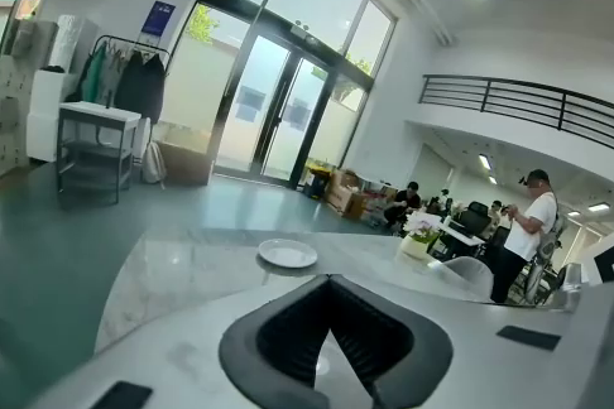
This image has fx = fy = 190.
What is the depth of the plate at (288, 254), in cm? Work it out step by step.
Physical span ≈ 17.4 cm
Edge pixels: (257, 250), (318, 257)
Span in pixels = √((318 − 257)² + (257 − 250)²) = 61 px
Distance from the camera = focal length × physical span ÷ span in pixels = 190 × 17.4 ÷ 61 = 54.2 cm
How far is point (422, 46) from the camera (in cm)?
375.2
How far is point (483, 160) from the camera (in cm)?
399.9
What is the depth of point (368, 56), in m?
3.475
